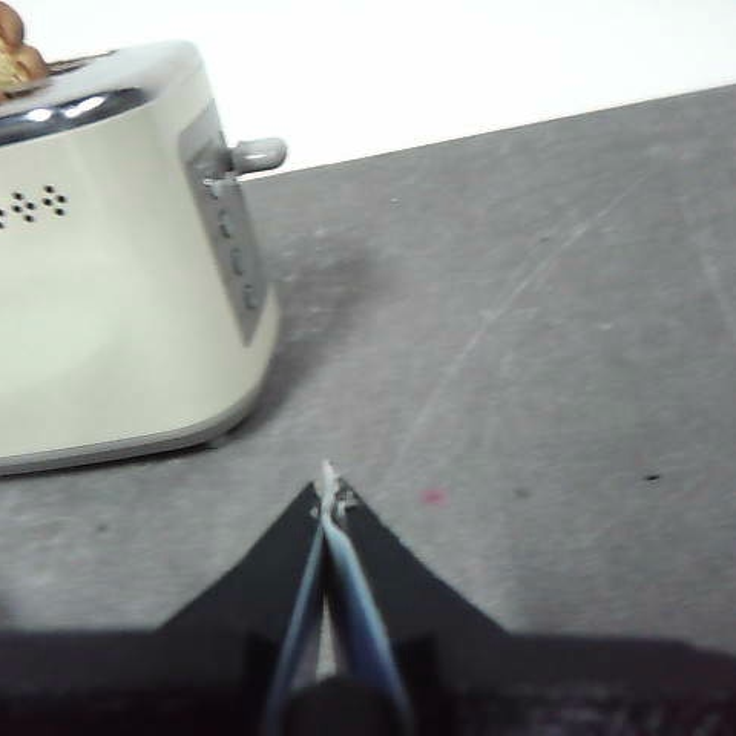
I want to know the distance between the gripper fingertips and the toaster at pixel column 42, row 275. Estimated at 21.7 centimeters.
